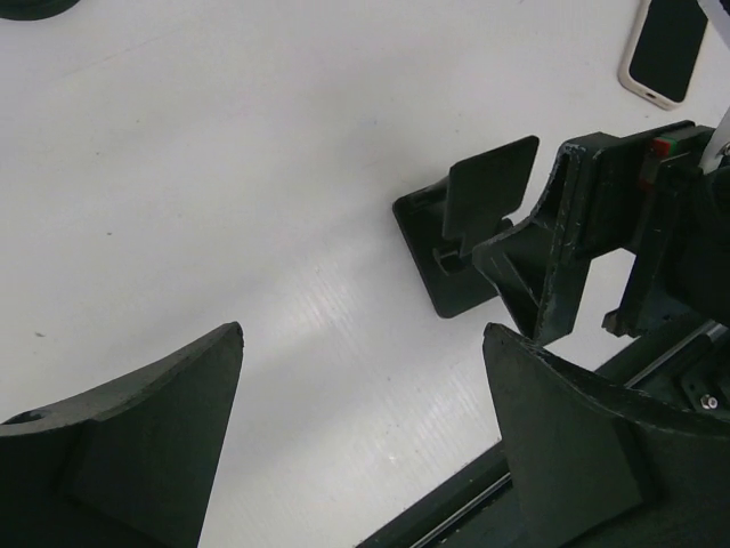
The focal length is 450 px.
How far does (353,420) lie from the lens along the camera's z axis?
370 millimetres

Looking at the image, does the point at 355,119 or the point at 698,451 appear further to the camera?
the point at 355,119

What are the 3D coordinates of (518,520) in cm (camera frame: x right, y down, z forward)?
(13.3, 21.0, 39.0)

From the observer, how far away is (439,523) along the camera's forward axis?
1.243 ft

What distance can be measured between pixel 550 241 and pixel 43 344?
35.3cm

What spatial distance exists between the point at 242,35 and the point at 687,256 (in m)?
0.366

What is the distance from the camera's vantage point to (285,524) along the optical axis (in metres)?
0.354

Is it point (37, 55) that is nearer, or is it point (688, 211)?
point (688, 211)

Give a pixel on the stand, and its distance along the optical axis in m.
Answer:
[468,235], 0.328 m

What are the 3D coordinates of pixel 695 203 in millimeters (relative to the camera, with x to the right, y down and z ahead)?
(121, -28, 163)

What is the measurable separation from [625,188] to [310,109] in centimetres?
28.4

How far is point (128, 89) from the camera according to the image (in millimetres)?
355

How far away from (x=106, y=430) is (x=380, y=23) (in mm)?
425

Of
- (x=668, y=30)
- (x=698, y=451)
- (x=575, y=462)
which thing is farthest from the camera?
(x=668, y=30)

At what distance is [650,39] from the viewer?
45.4 centimetres

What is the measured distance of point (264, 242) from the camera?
14.44 inches

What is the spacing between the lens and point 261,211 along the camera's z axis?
14.51 inches

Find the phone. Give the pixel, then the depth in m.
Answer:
(668, 46), 0.457 m

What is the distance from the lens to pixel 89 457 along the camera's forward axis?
0.221ft
